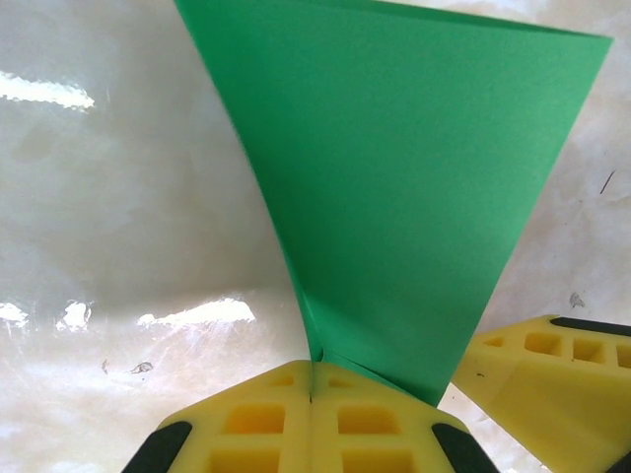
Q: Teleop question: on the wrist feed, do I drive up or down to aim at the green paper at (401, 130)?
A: Up
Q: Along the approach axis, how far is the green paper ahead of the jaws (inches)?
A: 0.8 inches
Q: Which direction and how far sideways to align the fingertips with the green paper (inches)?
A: Right by 0.8 inches
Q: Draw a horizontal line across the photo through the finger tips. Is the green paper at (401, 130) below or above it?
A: Above
